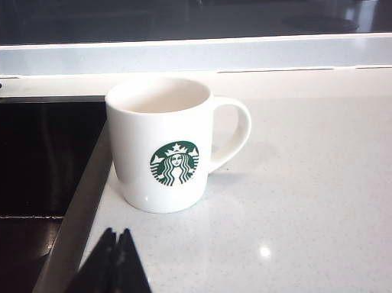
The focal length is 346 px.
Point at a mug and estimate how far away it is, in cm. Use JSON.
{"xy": [167, 144], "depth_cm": 25.2}
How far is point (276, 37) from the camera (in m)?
0.586
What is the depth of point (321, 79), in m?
0.541
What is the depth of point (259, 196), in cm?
28.8
